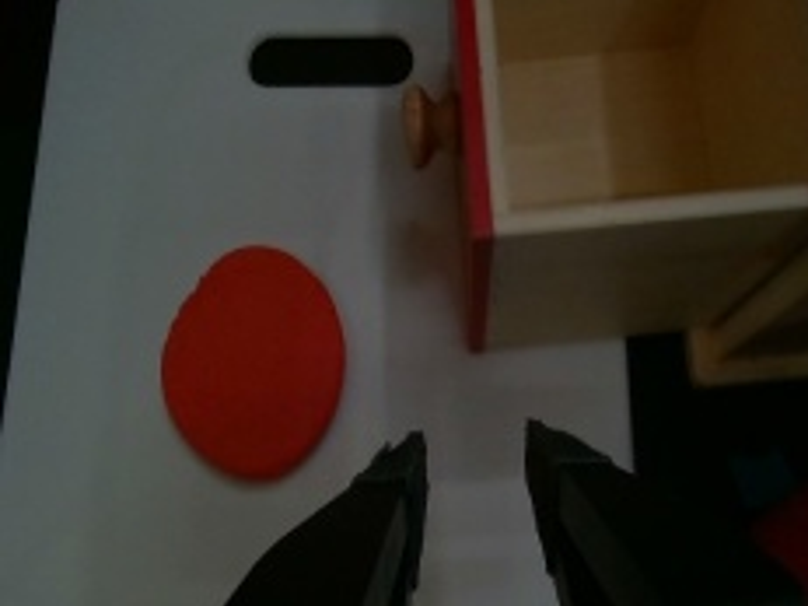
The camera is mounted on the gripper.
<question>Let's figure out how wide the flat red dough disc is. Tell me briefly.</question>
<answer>The flat red dough disc: about 6.7 cm.</answer>
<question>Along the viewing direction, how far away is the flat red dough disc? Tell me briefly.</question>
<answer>The depth is 20.7 cm.</answer>
